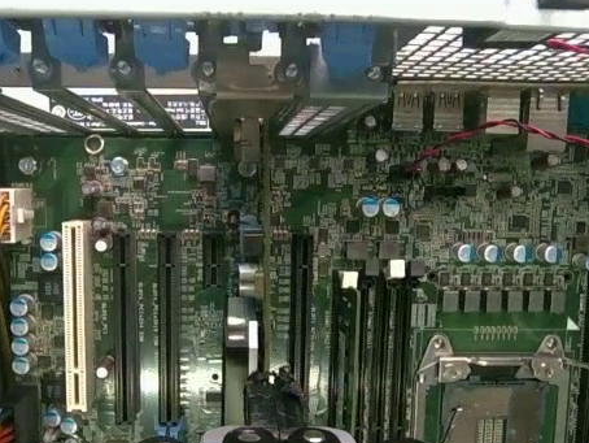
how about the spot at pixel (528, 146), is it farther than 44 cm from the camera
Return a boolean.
false
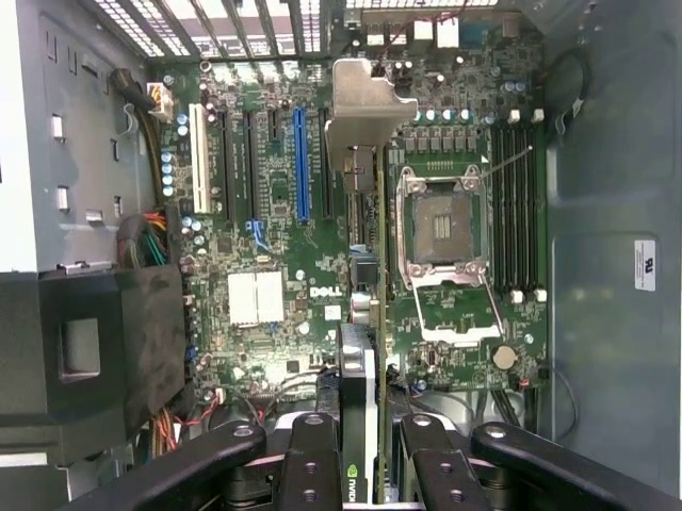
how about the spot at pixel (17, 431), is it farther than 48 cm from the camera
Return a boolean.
false
